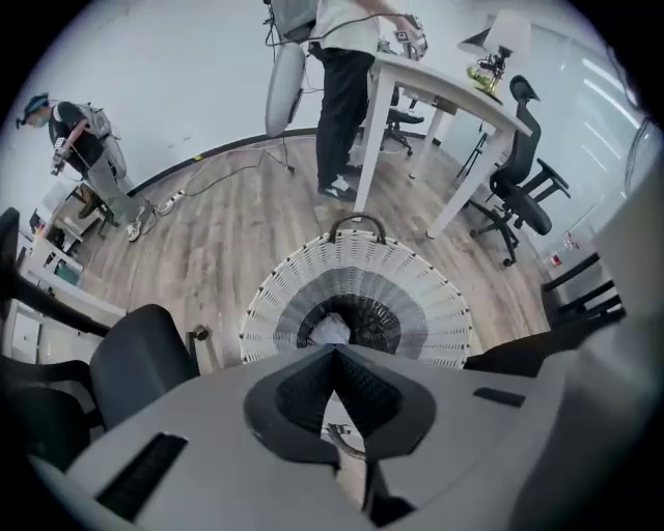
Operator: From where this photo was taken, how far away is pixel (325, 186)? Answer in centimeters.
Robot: Roughly 95cm.
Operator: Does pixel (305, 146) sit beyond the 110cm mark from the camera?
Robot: Yes.
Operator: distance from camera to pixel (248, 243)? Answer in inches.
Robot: Roughly 31in.
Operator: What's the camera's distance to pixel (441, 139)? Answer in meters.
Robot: Roughly 1.84m.
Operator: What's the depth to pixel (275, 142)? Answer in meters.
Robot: Roughly 1.50m.
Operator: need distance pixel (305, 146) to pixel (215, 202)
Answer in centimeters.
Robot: Roughly 109cm.
